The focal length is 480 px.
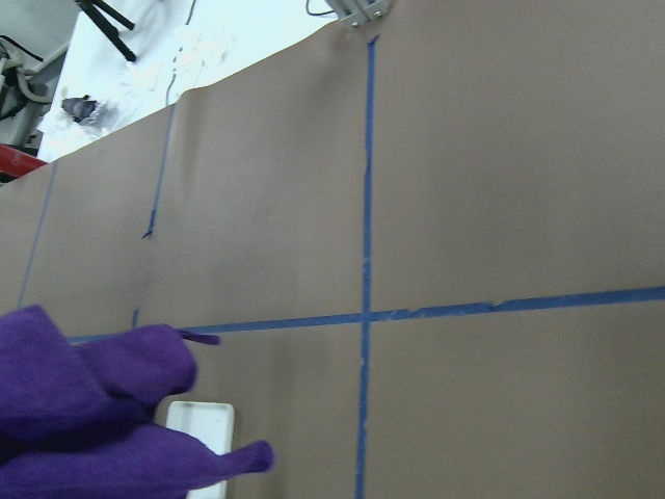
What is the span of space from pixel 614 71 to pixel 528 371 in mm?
269

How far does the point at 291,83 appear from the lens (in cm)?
69.2

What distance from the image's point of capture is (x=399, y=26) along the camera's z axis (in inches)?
23.84

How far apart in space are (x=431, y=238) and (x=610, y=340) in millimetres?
184

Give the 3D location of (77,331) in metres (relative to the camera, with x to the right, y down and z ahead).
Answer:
(-0.451, 0.147, 0.845)

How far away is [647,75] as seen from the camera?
0.395m

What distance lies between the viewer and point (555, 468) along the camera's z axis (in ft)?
1.193

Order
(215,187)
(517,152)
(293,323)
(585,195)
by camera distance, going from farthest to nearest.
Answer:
(215,187), (293,323), (517,152), (585,195)

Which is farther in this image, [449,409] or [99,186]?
[99,186]

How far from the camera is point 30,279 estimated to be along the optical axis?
1034 mm

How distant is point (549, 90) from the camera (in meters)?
0.447

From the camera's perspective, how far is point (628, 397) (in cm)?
34.6

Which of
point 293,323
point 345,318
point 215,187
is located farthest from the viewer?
point 215,187

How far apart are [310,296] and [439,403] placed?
7.50 inches

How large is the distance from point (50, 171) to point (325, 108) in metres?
0.839

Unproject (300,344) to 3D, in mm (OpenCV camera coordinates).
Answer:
(-36, 109, 539)

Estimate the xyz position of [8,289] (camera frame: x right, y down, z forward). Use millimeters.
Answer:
(-738, 95, 1089)

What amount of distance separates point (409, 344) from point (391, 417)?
0.071m

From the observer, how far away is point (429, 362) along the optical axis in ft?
1.476

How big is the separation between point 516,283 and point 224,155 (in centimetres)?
49.7

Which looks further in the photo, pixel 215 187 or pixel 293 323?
pixel 215 187

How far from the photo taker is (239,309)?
62.9 centimetres
